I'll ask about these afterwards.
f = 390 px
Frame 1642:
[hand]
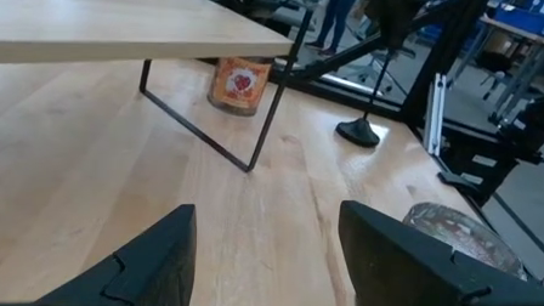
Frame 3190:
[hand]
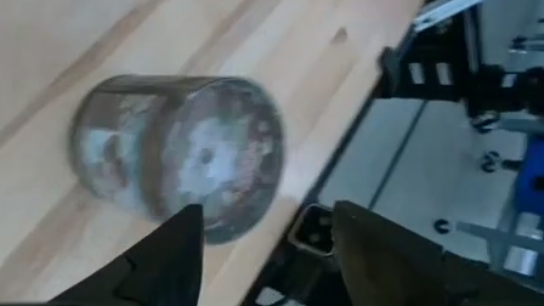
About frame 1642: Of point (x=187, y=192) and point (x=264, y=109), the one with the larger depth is point (x=264, y=109).
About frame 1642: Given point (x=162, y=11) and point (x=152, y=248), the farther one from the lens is point (x=162, y=11).
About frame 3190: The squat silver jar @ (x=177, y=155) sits 15.1 cm from the camera.
